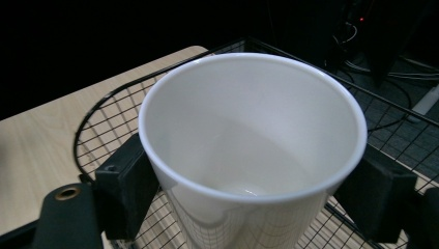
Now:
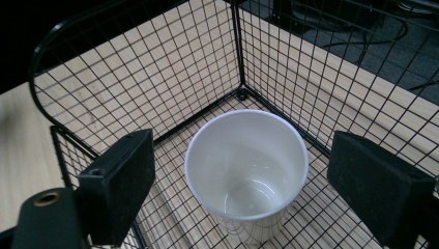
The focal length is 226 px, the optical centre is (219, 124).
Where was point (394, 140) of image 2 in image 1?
hidden
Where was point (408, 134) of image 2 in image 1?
hidden
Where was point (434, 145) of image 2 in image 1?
hidden
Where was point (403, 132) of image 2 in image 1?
hidden
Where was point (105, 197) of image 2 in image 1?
on the gripper
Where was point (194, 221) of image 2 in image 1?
out of view
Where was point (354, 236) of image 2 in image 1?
out of view
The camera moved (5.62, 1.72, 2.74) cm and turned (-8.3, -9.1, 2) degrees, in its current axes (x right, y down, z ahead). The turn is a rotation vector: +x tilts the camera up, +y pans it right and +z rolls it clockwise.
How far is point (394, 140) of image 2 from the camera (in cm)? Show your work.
In image 1: hidden, so can't triangulate
Depth by eye ≈ 23.9 cm
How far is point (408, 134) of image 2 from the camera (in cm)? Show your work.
In image 1: hidden, so can't triangulate
Depth by eye ≈ 24.1 cm
